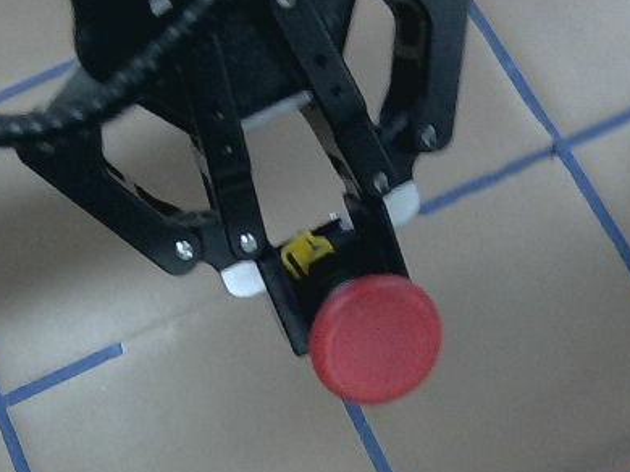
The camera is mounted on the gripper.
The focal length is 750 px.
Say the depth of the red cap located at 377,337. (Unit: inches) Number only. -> 9.0
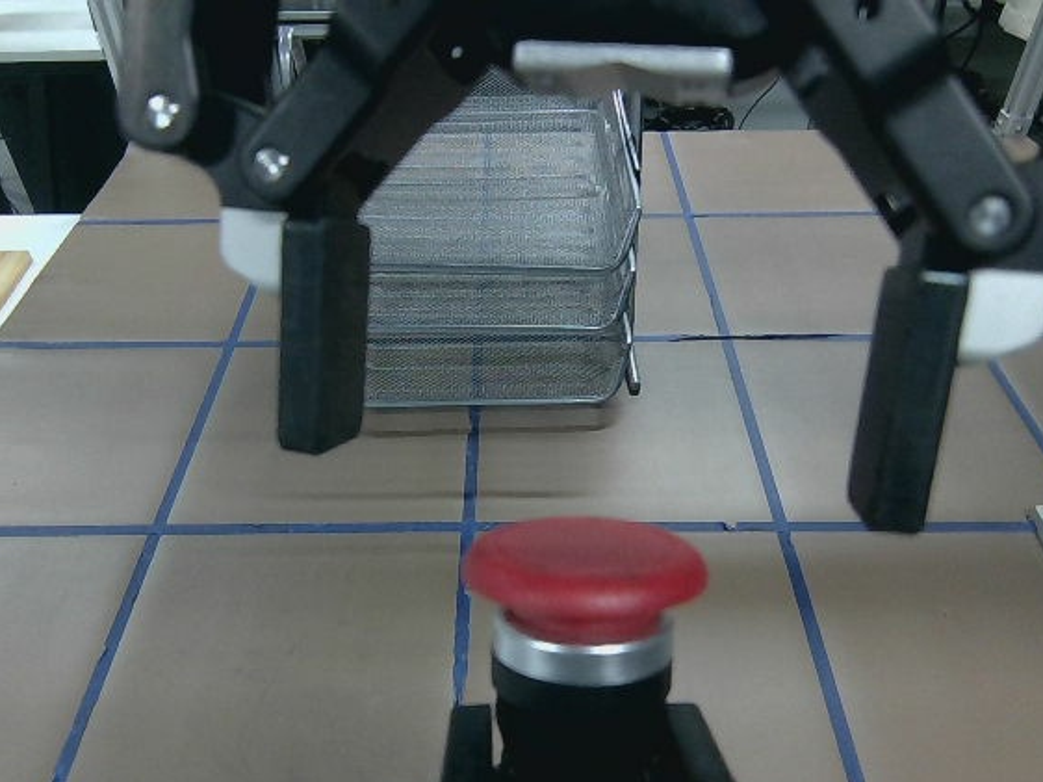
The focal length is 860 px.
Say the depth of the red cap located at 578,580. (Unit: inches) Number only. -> 4.8
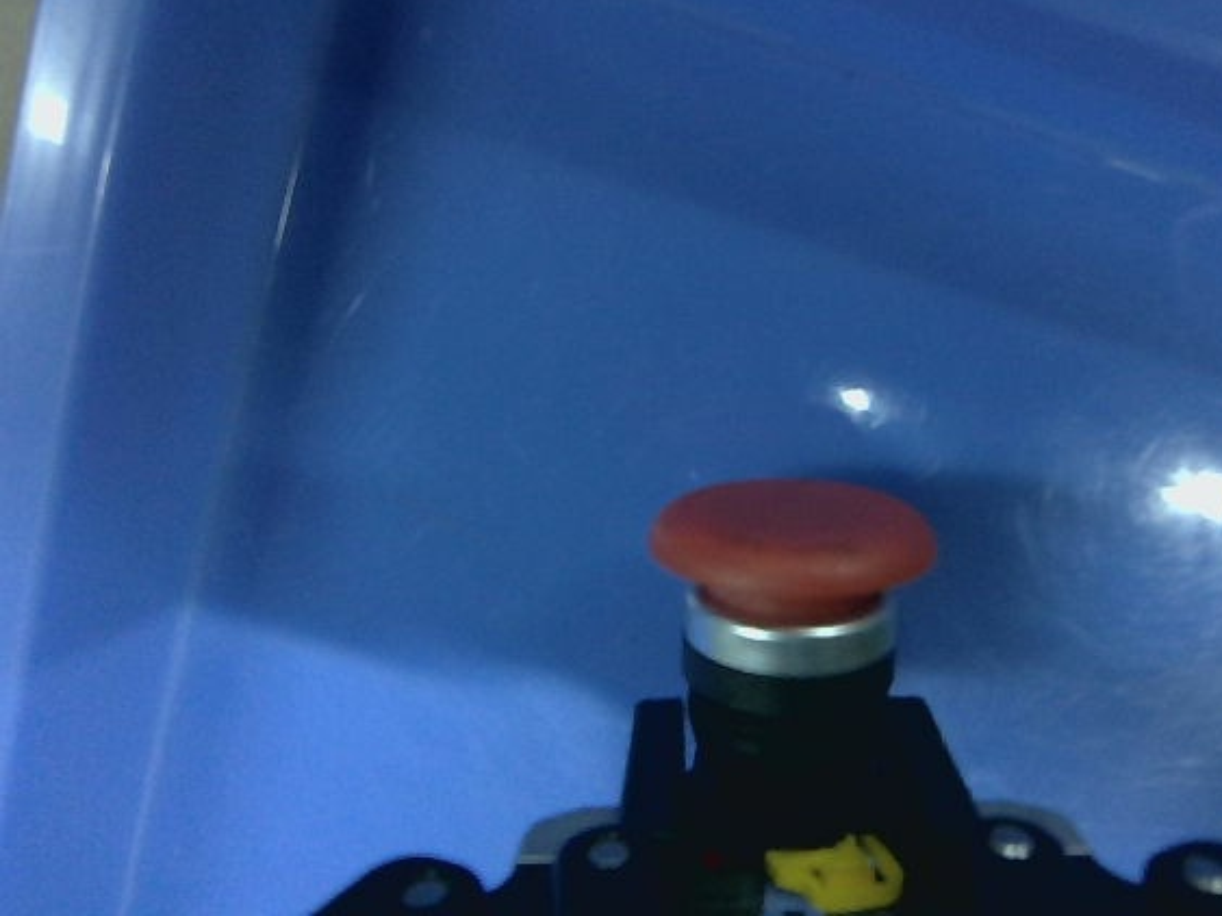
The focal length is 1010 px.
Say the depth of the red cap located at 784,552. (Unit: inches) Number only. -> 5.0
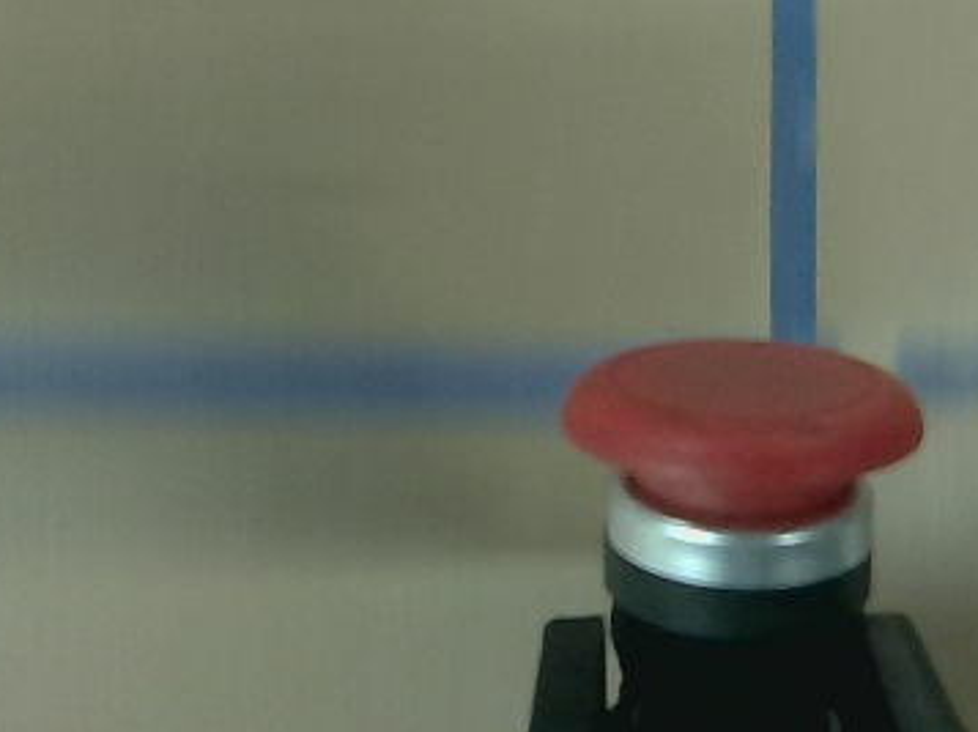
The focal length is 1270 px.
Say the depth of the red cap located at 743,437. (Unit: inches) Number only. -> 5.0
